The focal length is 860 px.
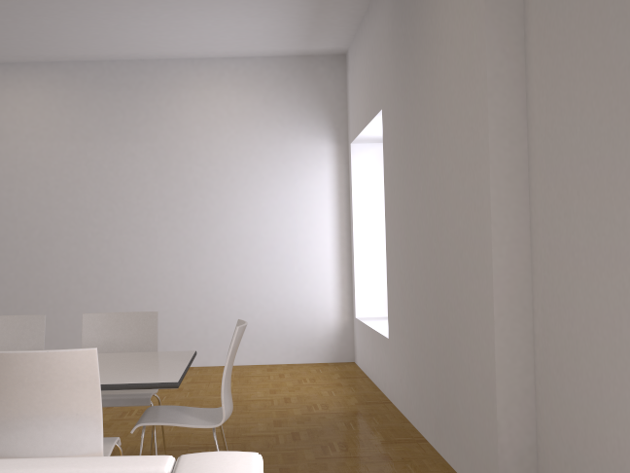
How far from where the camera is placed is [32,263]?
31.5ft

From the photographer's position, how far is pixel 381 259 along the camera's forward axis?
380 inches

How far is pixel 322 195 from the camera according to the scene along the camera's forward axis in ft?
32.3

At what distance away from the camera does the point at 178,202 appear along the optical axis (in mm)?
9722

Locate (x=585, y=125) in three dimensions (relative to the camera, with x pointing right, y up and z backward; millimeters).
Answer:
(1047, 431, -3413)

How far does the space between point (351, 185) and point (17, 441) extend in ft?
21.9

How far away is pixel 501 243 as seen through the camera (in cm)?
410

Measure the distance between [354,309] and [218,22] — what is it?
3.48 metres

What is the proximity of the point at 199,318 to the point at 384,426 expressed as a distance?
3953mm

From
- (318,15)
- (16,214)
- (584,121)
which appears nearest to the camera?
(584,121)

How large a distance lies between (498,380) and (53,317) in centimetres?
670

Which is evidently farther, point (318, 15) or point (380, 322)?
point (380, 322)

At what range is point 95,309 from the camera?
963 cm

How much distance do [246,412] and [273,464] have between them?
5.72 ft

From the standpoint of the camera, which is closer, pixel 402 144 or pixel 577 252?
pixel 577 252

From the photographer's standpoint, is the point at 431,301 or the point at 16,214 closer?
the point at 431,301

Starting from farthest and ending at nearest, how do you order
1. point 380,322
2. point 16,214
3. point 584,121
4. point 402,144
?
point 16,214, point 380,322, point 402,144, point 584,121

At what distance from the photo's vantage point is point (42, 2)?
291 inches

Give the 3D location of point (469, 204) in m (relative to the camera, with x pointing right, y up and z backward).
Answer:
(0.79, 0.16, -4.51)

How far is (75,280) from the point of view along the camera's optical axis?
962 cm

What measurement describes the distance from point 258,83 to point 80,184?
2.32m

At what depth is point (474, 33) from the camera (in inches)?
169

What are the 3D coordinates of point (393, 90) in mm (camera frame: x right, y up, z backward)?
(602, 1125, -6735)
